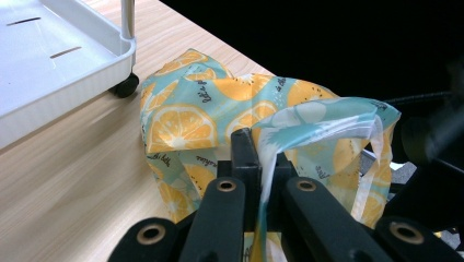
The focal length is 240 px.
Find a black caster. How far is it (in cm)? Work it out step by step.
Pixel: (125, 88)
Endpoints: (115, 95), (138, 78)
Apparent size = sqrt((138 - 115)**2 + (95 - 78)**2) = 29 px
Actual size ~ 3.3 cm
Depth = focal length * actual size / apparent size = 240 * 3.3 / 29 = 27.3 cm
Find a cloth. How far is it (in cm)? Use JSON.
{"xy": [201, 103], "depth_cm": 16.5}
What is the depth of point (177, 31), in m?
0.413
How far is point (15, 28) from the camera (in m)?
0.256
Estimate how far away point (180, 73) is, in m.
0.190
